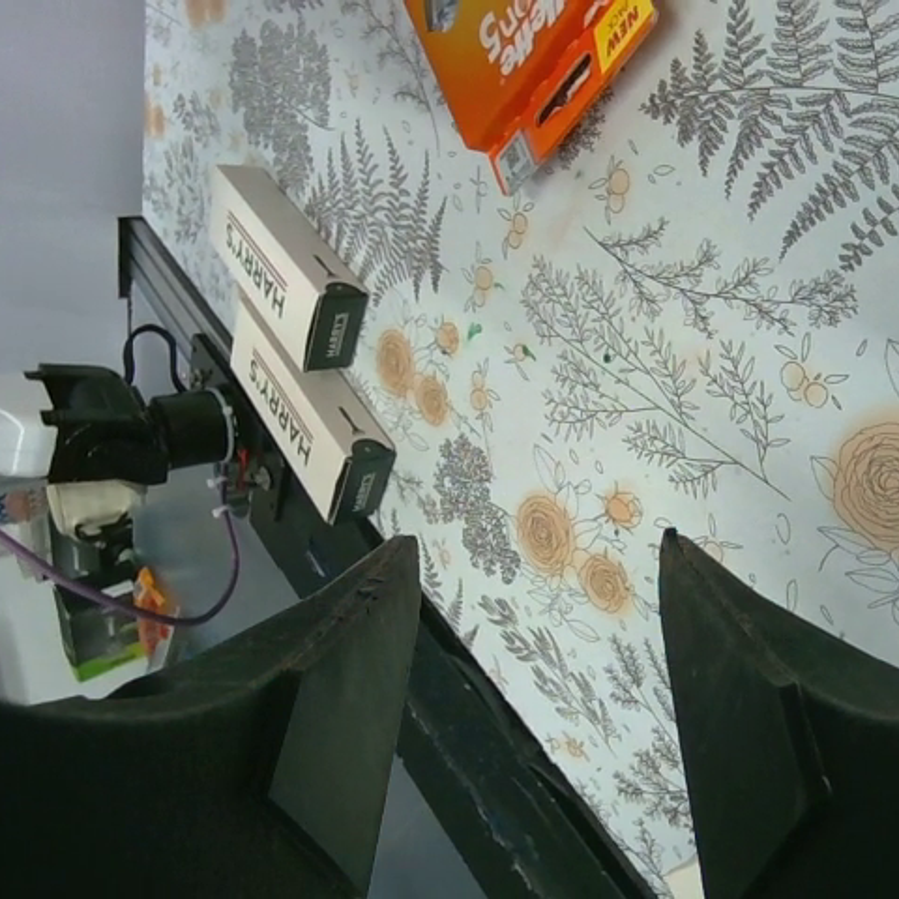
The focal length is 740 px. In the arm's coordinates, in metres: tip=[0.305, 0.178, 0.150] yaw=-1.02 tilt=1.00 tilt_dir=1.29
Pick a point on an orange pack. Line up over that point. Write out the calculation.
Orange pack: pixel (521, 66)
Spot straight below the gripper: (846, 460)
Offset right in the picture ≈ -0.126 m
Offset up in the picture ≈ 0.142 m
Picture right, in the arm's axes = (cos(yaw), sin(yaw)) = (cos(-1.02), sin(-1.02)) = (0.523, -0.852)
Picture up, in the arm's axes = (-sin(yaw), cos(yaw)) = (0.852, 0.523)
Move = offset right · picture right + offset up · picture up = -0.126 · (0.523, -0.852) + 0.142 · (0.852, 0.523) = (0.055, 0.182) m
Target = tip + move = (0.305, 0.178) + (0.055, 0.182) = (0.360, 0.360) m
Length of the move = √(0.055² + 0.182²) = 0.190 m
Already lined up (within 0.02 m)? 0.190 ≥ 0.02, so no
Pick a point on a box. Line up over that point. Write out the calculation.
Box: pixel (302, 289)
Spot straight below the gripper: (846, 460)
Offset right in the picture ≈ -0.313 m
Offset up in the picture ≈ 0.061 m
Picture right, in the arm's axes = (cos(yaw), sin(yaw)) = (cos(-1.02), sin(-1.02)) = (0.523, -0.852)
Picture up, in the arm's axes = (-sin(yaw), cos(yaw)) = (0.852, 0.523)
Move = offset right · picture right + offset up · picture up = -0.313 · (0.523, -0.852) + 0.061 · (0.852, 0.523) = (-0.112, 0.299) m
Target = tip + move = (0.305, 0.178) + (-0.112, 0.299) = (0.193, 0.477) m
Length of the move = √((-0.112)² + 0.299²) = 0.319 m
Already lined up (within 0.02 m)? 0.319 ≥ 0.02, so no
